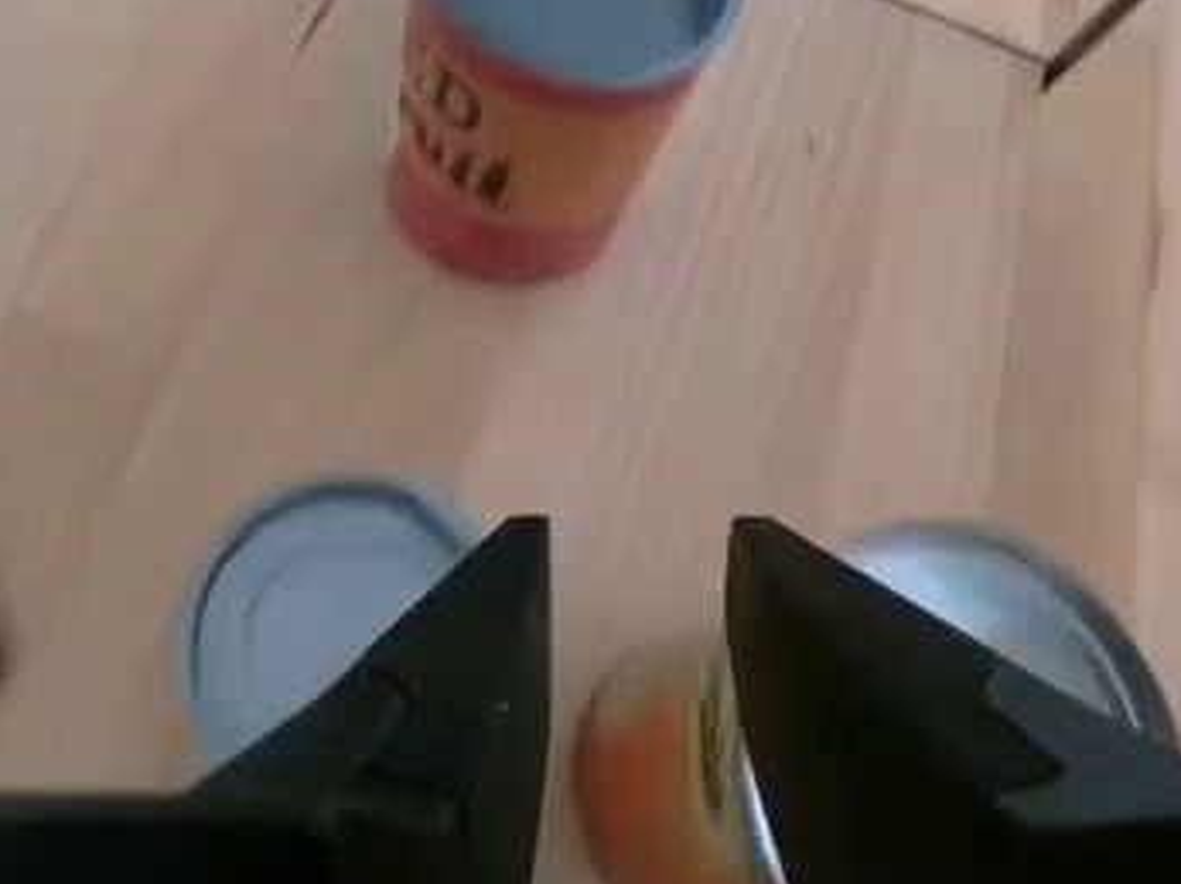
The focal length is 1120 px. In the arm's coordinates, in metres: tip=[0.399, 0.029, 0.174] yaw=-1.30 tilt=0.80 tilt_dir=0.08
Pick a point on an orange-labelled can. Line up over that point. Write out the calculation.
Orange-labelled can: pixel (674, 776)
Spot straight below the gripper: (430, 760)
Gap right in the picture ~ 0.029 m
Gap up in the picture ~ -0.011 m
Picture right, in the arm's axes = (cos(yaw), sin(yaw)) = (cos(-1.30), sin(-1.30)) = (0.267, -0.964)
Picture up, in the arm's axes = (-sin(yaw), cos(yaw)) = (0.964, 0.267)
Move = gap right * picture right + gap up * picture up = 0.029 * (0.267, -0.964) + (-0.011) * (0.964, 0.267) = (-0.003, -0.031) m
New position = tip + move = (0.399, 0.029) + (-0.003, -0.031) = (0.396, -0.002) m
Length of the move = sqrt((-0.003)**2 + (-0.031)**2) = 0.031 m
Already lined up (within 0.02 m)? 0.031 >= 0.02, so no
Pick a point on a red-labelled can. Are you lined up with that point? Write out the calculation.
Red-labelled can: pixel (547, 49)
Spot straight below the gripper: (430, 760)
Gap right in the picture ~ 0.003 m
Gap up in the picture ~ 0.112 m
Picture right, in the arm's axes = (cos(yaw), sin(yaw)) = (cos(-1.30), sin(-1.30)) = (0.267, -0.964)
Picture up, in the arm's axes = (-sin(yaw), cos(yaw)) = (0.964, 0.267)
Move = gap right * picture right + gap up * picture up = 0.003 * (0.267, -0.964) + 0.112 * (0.964, 0.267) = (0.109, 0.027) m
New position = tip + move = (0.399, 0.029) + (0.109, 0.027) = (0.508, 0.056) m
Length of the move = sqrt(0.109**2 + 0.027**2) = 0.112 m
Lined up (within 0.02 m)? 0.112 >= 0.02, so no
